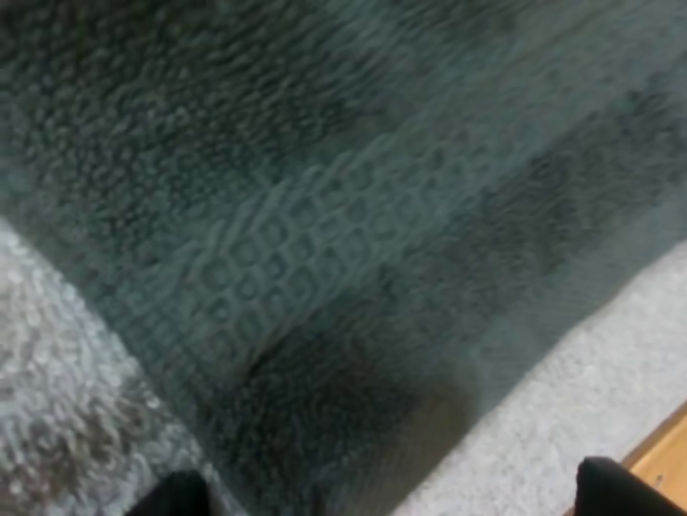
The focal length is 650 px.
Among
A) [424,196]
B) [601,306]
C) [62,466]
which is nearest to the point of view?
[62,466]

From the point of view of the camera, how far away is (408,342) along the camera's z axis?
0.431ft

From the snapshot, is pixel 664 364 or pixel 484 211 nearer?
pixel 484 211

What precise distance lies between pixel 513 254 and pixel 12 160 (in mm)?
97

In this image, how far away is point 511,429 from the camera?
6.19 inches

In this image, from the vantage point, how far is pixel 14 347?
89 mm

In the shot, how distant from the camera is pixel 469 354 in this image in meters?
0.142

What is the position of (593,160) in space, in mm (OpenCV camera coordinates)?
(53, -25, 148)

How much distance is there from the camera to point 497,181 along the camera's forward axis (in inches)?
5.25

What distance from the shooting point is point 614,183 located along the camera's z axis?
15.5 cm

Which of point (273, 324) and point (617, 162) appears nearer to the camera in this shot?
point (273, 324)

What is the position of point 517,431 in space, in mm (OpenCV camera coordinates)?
(39, 39, 159)

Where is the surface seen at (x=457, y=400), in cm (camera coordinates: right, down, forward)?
(2.2, 2.9, 14.4)

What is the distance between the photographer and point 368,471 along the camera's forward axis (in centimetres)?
13.4

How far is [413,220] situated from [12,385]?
72mm

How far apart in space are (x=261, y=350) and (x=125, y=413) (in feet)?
0.078

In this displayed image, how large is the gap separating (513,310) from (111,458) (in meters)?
0.088

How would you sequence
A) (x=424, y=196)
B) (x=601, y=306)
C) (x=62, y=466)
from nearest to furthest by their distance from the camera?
(x=62, y=466) → (x=424, y=196) → (x=601, y=306)

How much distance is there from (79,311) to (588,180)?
11.0 cm

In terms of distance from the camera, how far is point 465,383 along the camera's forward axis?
0.144m

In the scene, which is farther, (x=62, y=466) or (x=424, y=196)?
(x=424, y=196)

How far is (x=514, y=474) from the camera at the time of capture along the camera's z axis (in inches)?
6.37

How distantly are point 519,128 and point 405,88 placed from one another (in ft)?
0.099
